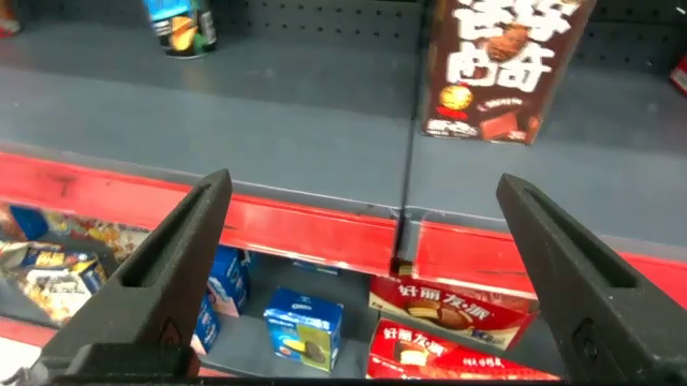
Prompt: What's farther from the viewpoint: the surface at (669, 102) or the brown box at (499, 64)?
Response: the surface at (669, 102)

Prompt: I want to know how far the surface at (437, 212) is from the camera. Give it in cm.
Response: 24.7 cm

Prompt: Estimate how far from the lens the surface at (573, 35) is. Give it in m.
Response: 0.256 m

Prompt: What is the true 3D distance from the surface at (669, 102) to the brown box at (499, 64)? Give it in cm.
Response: 24.2 cm

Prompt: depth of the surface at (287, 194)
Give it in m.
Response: 0.258 m

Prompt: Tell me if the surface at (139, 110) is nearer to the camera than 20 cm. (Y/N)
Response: N

